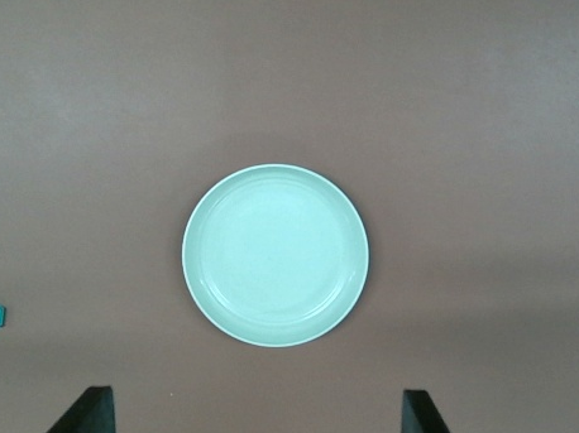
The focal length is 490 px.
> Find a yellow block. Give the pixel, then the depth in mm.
No yellow block in this image.
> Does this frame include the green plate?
Yes.
